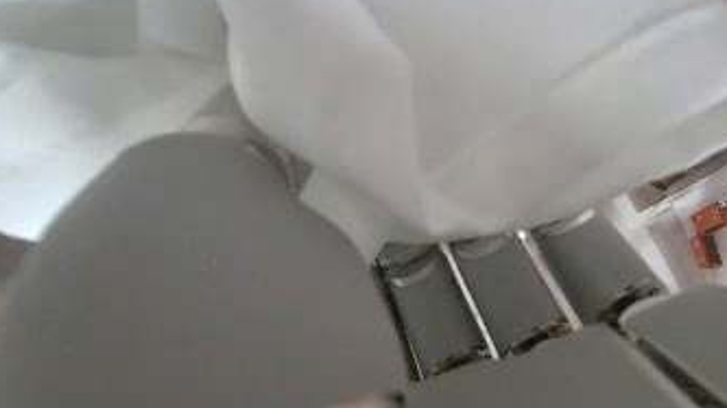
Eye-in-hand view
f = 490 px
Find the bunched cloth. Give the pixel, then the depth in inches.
<453, 33>, 3.2 inches
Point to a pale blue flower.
I don't see the pale blue flower anywhere in the frame.
